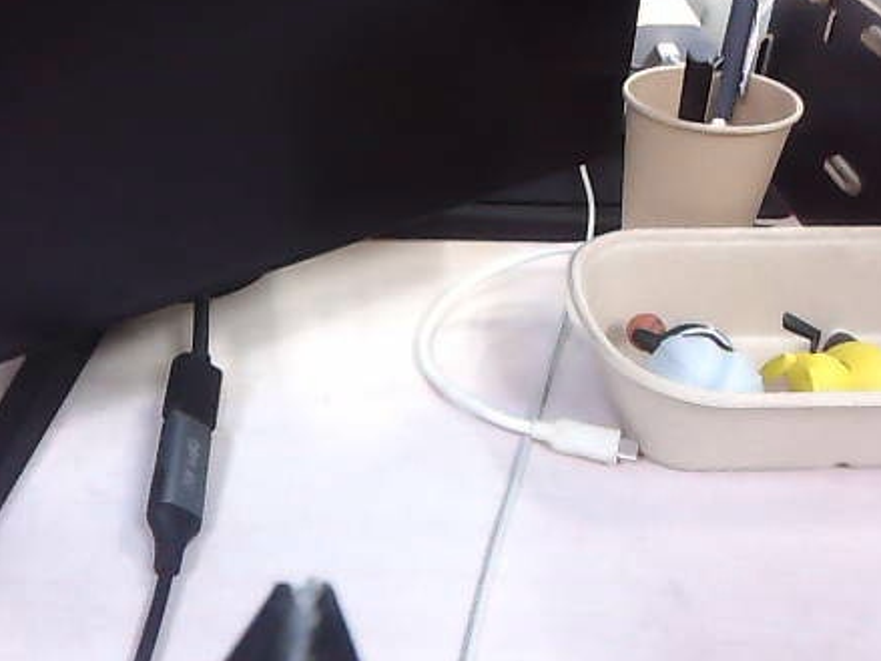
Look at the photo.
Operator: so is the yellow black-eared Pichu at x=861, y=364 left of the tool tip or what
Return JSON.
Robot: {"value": false}
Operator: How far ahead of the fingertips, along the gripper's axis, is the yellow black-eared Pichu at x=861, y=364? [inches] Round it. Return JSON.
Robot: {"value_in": 9}
